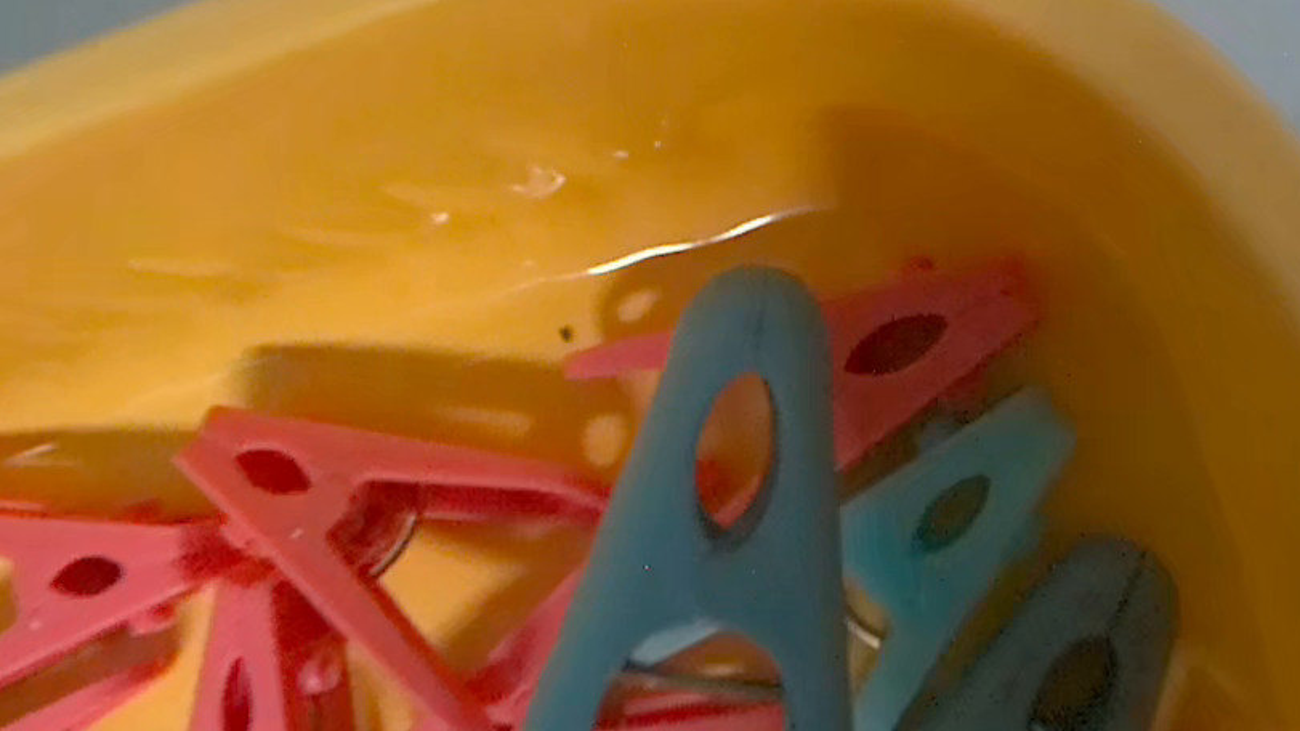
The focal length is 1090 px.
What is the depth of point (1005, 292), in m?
0.119
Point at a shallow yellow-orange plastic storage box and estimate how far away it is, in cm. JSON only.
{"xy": [427, 162], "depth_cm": 11.8}
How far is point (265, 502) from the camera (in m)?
0.132
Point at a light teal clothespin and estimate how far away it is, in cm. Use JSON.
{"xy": [917, 569], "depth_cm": 11.6}
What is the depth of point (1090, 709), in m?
0.115
